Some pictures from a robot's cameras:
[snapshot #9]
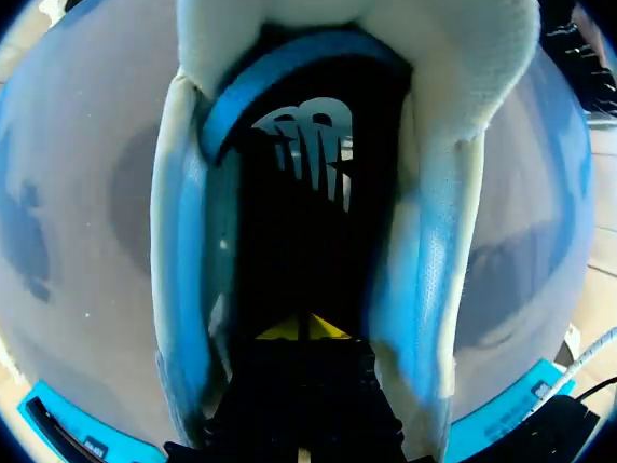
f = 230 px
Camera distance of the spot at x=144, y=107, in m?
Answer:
Looks like 0.102 m.
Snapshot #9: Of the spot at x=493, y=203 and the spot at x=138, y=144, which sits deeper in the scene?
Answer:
The spot at x=493, y=203 is the farther one.
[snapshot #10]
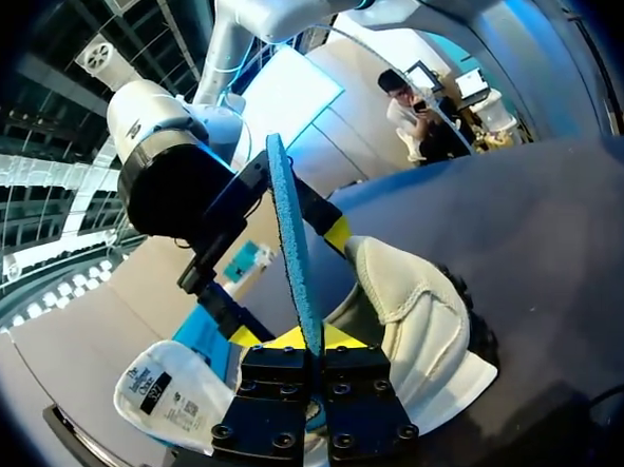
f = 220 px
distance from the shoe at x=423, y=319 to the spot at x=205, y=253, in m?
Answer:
Looks like 0.157 m.
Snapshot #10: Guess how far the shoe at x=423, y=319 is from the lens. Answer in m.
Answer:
I'd estimate 0.092 m.
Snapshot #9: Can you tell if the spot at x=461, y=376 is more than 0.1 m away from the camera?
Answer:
Yes
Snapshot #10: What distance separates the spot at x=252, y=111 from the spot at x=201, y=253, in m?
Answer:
Just about 1.926 m.
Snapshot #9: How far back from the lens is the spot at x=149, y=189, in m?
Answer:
0.113 m, roughly.
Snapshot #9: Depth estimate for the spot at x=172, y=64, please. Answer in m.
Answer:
Approximately 0.099 m.
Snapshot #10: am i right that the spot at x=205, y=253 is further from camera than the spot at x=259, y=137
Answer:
No
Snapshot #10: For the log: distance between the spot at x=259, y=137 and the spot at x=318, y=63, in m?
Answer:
Looks like 1.062 m.
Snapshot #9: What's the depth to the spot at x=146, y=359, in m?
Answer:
Maybe 0.130 m.
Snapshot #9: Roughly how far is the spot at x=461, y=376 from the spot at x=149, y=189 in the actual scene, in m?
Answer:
Somewhere around 0.334 m.
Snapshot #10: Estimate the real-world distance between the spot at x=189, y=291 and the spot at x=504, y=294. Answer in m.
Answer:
0.251 m or so.
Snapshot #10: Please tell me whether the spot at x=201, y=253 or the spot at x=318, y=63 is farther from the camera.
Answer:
The spot at x=318, y=63, it's more distant.
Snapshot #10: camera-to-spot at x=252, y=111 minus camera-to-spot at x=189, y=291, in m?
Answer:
The spot at x=252, y=111 is 1.537 m farther back.
